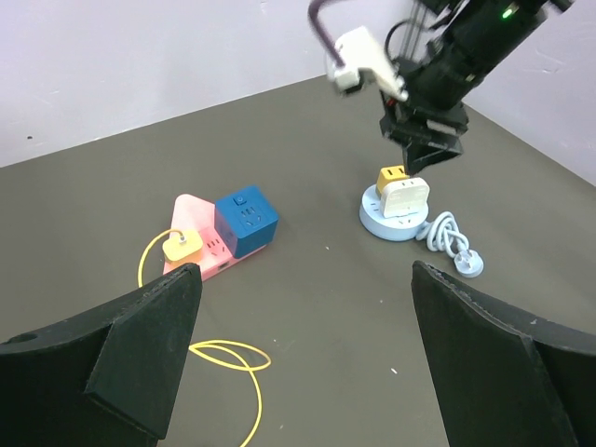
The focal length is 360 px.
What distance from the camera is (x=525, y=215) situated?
1.979 feet

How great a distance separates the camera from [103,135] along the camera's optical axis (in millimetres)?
646

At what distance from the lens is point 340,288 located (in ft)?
1.592

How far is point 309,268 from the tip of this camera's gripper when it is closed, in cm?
35.4

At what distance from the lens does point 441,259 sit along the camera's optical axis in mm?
529

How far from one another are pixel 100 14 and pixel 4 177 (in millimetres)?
290

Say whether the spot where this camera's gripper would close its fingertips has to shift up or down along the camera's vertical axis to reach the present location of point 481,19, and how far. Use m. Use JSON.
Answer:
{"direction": "up", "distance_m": 0.188}

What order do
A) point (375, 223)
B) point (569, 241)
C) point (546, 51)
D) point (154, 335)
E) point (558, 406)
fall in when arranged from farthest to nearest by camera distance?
point (546, 51) > point (569, 241) > point (375, 223) > point (154, 335) > point (558, 406)

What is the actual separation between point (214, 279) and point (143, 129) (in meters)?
0.355

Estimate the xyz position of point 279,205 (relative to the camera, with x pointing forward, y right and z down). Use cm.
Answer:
(57.2, -3.6, -3.0)

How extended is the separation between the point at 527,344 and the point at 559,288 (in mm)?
554

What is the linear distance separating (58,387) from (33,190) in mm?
612

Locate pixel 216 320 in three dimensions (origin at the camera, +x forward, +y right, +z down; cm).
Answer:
(44.1, -10.5, 11.7)

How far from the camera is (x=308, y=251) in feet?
1.702

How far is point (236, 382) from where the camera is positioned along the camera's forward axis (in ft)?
1.304

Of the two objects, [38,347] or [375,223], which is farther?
[375,223]

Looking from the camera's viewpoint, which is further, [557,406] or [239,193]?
[239,193]

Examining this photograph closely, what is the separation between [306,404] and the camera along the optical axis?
389 millimetres

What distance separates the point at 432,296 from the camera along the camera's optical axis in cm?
12.3

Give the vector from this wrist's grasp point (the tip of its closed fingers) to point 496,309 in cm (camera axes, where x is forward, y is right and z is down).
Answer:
(-5.6, 4.9, 0.3)

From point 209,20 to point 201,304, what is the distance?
1.583 feet

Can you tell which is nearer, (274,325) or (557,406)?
(557,406)

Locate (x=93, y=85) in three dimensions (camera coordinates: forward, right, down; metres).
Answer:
(0.580, -0.337, -0.224)

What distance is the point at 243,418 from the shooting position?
375mm

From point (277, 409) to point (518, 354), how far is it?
14.21 inches

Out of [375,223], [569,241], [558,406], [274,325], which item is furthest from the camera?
[569,241]

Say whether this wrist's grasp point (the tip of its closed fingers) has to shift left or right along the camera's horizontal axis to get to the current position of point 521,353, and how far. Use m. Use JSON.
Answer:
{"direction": "right", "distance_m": 0.043}
